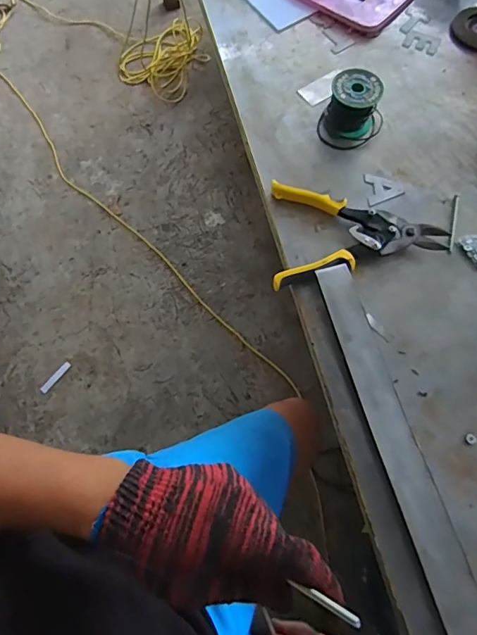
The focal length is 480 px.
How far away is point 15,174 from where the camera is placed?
5.099 feet

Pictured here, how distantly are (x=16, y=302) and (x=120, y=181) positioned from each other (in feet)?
1.695

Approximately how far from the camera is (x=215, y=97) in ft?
5.824

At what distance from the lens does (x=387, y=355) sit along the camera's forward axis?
0.589m

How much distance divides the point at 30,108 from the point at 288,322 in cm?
125.1

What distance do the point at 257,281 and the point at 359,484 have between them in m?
0.946

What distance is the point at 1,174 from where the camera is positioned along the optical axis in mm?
1549

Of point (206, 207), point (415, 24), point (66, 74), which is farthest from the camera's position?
point (66, 74)

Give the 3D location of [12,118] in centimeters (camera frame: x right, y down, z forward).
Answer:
(-81.7, -71.9, 161.8)

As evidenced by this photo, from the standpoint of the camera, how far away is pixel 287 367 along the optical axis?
134.9 cm

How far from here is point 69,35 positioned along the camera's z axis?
176.2 cm

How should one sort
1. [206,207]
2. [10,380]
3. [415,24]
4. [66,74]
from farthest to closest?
[66,74]
[206,207]
[10,380]
[415,24]

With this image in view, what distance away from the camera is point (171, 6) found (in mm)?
1834

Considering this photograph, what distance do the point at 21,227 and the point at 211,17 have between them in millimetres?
1000

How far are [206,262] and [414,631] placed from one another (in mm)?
1091

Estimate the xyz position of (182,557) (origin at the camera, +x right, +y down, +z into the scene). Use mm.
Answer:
(-34, 144, 301)

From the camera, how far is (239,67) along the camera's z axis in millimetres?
744

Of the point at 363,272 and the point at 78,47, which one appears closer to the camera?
the point at 363,272

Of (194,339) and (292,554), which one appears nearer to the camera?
(292,554)

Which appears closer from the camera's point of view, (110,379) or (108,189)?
(110,379)

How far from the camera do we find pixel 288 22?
778 millimetres

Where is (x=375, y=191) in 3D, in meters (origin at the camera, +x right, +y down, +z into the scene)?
(0.192, -0.177, 0.665)

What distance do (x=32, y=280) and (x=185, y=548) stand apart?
51.36 inches
